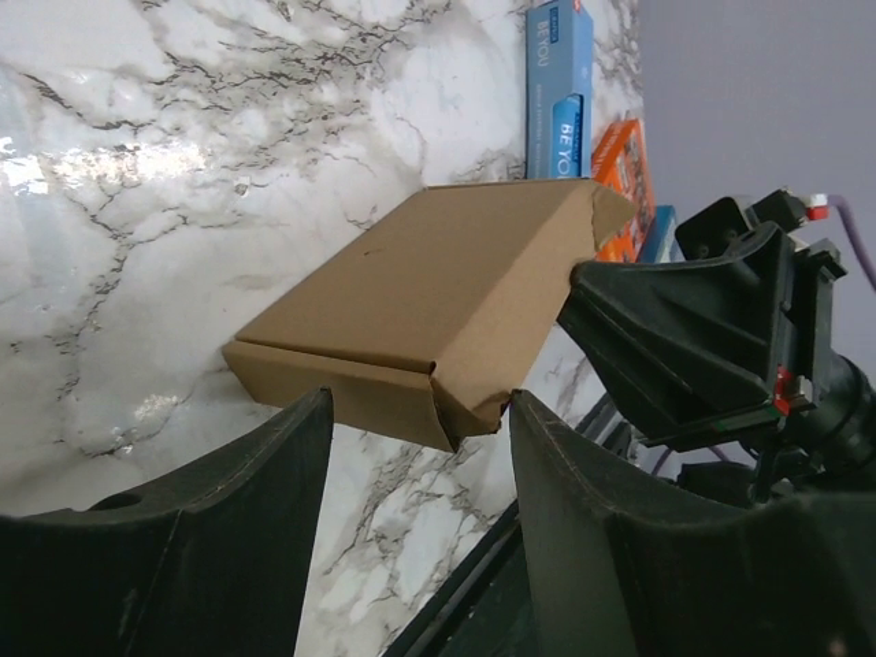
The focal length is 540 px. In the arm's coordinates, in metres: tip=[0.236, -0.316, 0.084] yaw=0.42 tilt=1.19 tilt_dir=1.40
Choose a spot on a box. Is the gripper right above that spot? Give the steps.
Box: pixel (561, 23)
Going straight down, the gripper lands at: (418, 402)
Offset right in the picture ≈ 0.198 m
Offset up in the picture ≈ 0.215 m
Picture right, in the arm's axes = (cos(yaw), sin(yaw)) = (cos(0.42), sin(0.42)) = (0.913, 0.408)
Picture up, in the arm's axes = (-sin(yaw), cos(yaw)) = (-0.408, 0.913)
Move = offset right * picture right + offset up * picture up = 0.198 * (0.913, 0.408) + 0.215 * (-0.408, 0.913) = (0.093, 0.277) m
Goal = tip + move = (0.236, -0.316) + (0.093, 0.277) = (0.329, -0.039) m
Length of the move = sqrt(0.093^2 + 0.277^2) = 0.292 m
Lined up (within 0.02 m)? 0.292 >= 0.02, so no
